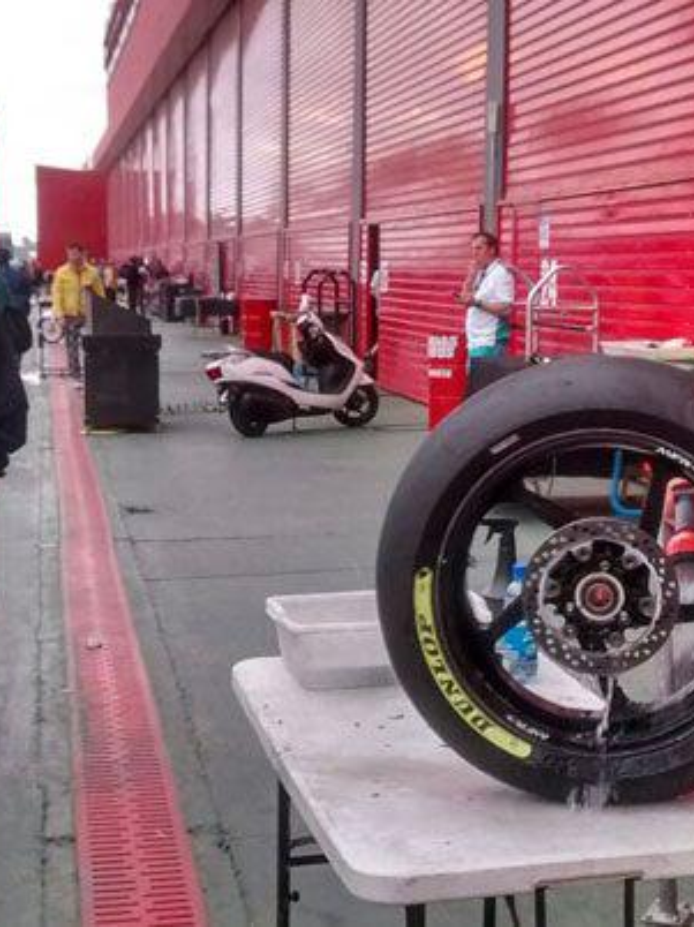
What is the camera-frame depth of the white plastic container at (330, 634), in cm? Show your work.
Edges: (266, 599), (394, 682)
Actual size across the line of sight ≈ 29.1 cm
Apparent size = √((394 - 266)² + (682 - 599)²) = 153 px
Focal length ≈ 1450 px
Depth = focal length · actual size / apparent size = 1450 · 29.1 / 153 = 275.8 cm
